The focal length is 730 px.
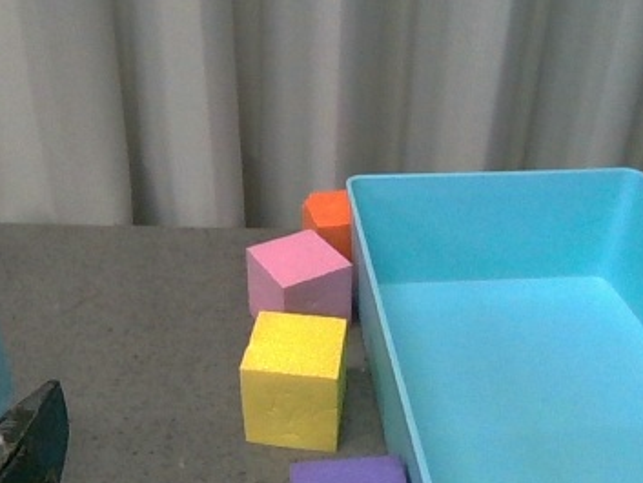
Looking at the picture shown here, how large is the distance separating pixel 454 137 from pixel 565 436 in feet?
1.02

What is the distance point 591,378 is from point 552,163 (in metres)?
0.27

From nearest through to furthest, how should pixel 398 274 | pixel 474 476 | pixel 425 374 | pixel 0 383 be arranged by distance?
1. pixel 0 383
2. pixel 474 476
3. pixel 425 374
4. pixel 398 274

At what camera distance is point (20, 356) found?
1.755 feet

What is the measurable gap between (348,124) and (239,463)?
1.142ft

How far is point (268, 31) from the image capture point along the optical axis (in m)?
0.66

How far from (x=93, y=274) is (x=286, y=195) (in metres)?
0.21

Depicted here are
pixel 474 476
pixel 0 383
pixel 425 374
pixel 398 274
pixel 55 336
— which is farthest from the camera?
pixel 398 274

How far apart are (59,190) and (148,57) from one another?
0.524ft

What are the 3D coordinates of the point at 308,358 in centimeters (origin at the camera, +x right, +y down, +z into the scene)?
(-0.8, 7.0, 43.7)

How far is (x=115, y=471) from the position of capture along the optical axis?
44.3cm

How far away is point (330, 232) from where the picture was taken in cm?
59.3

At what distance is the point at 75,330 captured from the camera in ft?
1.85

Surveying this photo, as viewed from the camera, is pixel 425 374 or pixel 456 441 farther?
pixel 425 374

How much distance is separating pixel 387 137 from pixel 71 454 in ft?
1.41

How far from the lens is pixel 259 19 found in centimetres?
65.8

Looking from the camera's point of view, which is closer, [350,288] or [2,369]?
[2,369]

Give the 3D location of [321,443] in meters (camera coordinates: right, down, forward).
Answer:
(0.000, 0.126, 0.453)

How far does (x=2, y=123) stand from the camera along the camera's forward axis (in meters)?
0.66

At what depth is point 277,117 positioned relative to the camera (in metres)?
0.70

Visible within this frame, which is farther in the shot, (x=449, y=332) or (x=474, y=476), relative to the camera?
(x=449, y=332)

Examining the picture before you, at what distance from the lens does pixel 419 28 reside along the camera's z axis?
67.7cm

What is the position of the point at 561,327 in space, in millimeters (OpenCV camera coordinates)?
(188, 67, 576)
